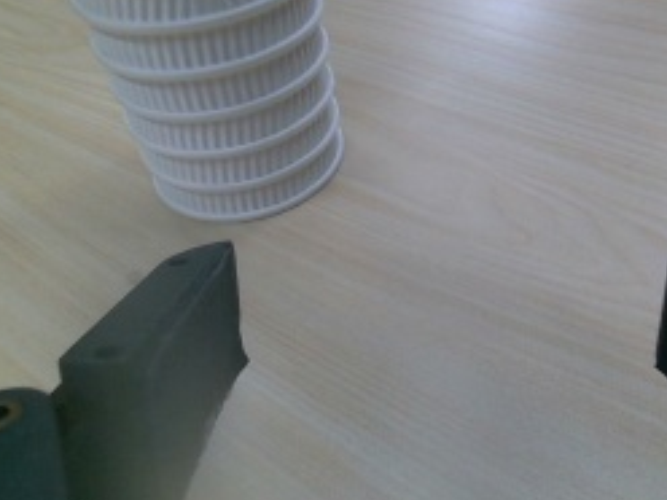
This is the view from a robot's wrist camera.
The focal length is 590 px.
How much farther than pixel 375,471 is pixel 251,173 from the camera? Roughly is fine.
=> 2 inches.
Estimate the camera's range to pixel 652,428. Roughly is fine.
=> 6 inches.
Which has the lower depth value, pixel 641,176 or pixel 302,428?
=> Pixel 302,428.
Pixel 165,30 is how far from the camera? Roughly is fine.
=> 7 inches.
How far does the camera sit from pixel 474,194? Roughly is fine.
=> 8 inches.
How far does pixel 474,194 sit from pixel 251,173? Roughly is fine.
=> 3 inches.
Let me check the distance from pixel 165,30 to pixel 652,428. Roughly is fine.
=> 7 inches.
